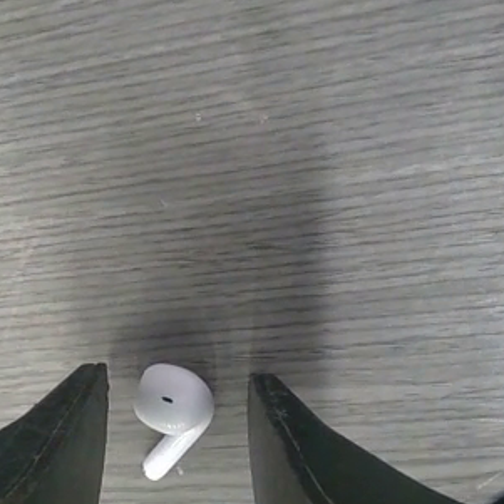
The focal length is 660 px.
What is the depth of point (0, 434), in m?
0.102
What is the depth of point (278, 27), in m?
0.126
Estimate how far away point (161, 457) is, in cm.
15.6
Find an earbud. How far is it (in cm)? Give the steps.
Pixel: (174, 399)
Edge pixels: (144, 421), (210, 421)
Apparent span = 210 - 144 = 66 px
Actual span ≈ 1.5 cm
Depth = focal length * actual span / apparent span = 660 * 1.5 / 66 = 15.0 cm
